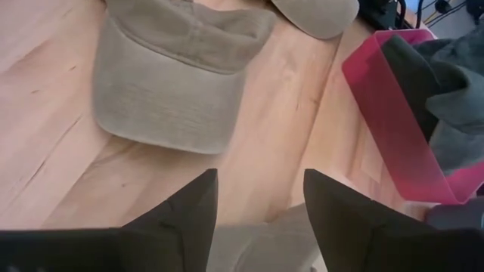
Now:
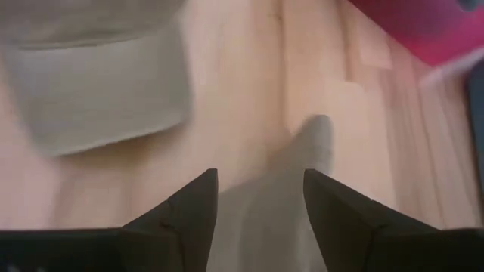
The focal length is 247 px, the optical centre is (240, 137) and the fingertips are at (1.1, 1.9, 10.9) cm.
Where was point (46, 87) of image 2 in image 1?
[137, 78]
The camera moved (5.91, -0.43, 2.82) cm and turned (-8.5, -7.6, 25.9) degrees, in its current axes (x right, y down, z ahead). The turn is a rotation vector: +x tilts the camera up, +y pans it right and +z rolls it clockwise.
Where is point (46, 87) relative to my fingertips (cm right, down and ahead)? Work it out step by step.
Same point in image 1: (137, 78)
Lens distortion: small
With the camera's turn undone = (137, 78) rotated by (8.5, 7.6, -25.9) degrees = (147, 87)
Disparity in x = 147 − 46 = 101 px
Pixels from centre = 147 − 240 = -93 px
Depth = (focal length × move right − pixels from centre × move ahead) ÷ disparity = (247 × 5.91 − (-93) × 2.82) ÷ 101 = (1459.77 − (-262.26)) ÷ 101 = 1722.03 ÷ 101 = 17.0 cm
Right of the camera ≈ -13.5 cm
Down from the camera ≈ -3.5 cm
Offset = (right, down, depth) − fingertips = (-13.5, -3.5, 17.0) − (1.1, 1.9, 10.9) = (-14.6, -5.4, 6.1) cm
Would closing now pinch that exact spot? no
